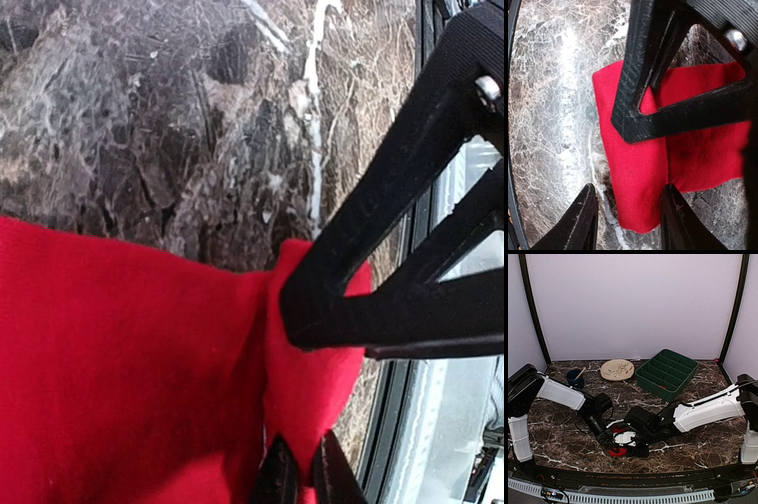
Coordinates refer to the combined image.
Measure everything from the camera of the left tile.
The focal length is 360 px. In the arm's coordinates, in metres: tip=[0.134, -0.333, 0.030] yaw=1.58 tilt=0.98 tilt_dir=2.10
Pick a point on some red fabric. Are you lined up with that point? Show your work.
Red fabric: pixel (107, 367)
Where the gripper would land if lowered vertically: (257, 423)
Offset right in the picture ≈ -0.048 m
Offset up in the picture ≈ 0.030 m
Picture right, in the arm's axes = (cos(yaw), sin(yaw)) = (cos(1.58), sin(1.58)) = (-0.009, 1.000)
Picture up, in the arm's axes = (-sin(yaw), cos(yaw)) = (-1.000, -0.009)
Move = offset right × picture right + offset up × picture up = -0.048 × (-0.009, 1.000) + 0.030 × (-1.000, -0.009) = (-0.030, -0.048) m
Target = tip + move = (0.134, -0.333) + (-0.030, -0.048) = (0.104, -0.381) m
Distance to move = √((-0.030)² + (-0.048)²) = 0.057 m
Lined up (within 0.02 m)? 0.057 ≥ 0.02, so no
